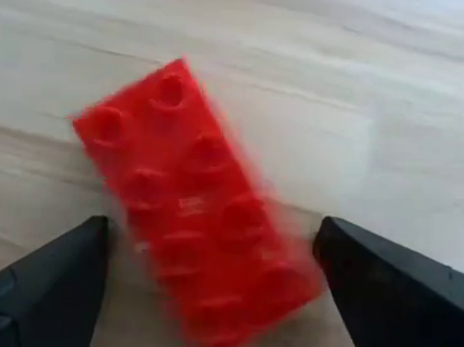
**Question:** What lateral offset separates the long red block from the gripper's fingertips, in centimetres?
**Answer:** left by 0.6cm

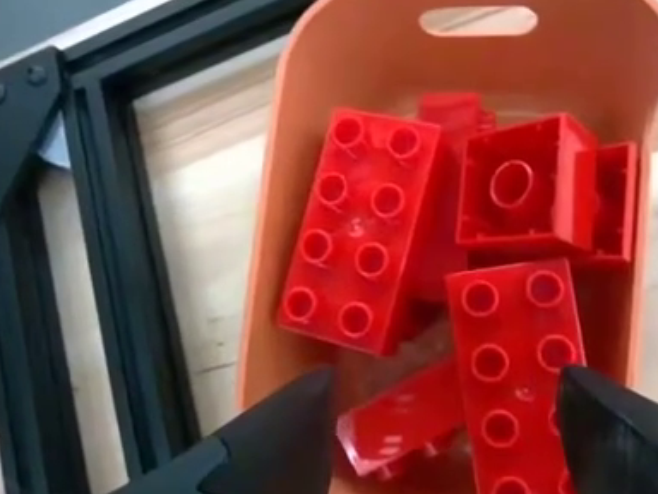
**Question:** What lateral offset separates the orange tray at (x=300, y=172) from the gripper's fingertips, in centimetres?
**Answer:** left by 4.1cm

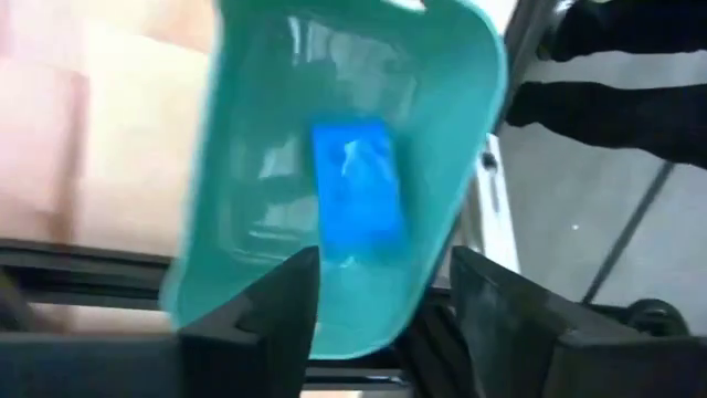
**Question:** What lateral offset separates the tray at (x=453, y=132) from the gripper's fingertips, in centimetres?
**Answer:** right by 3.2cm

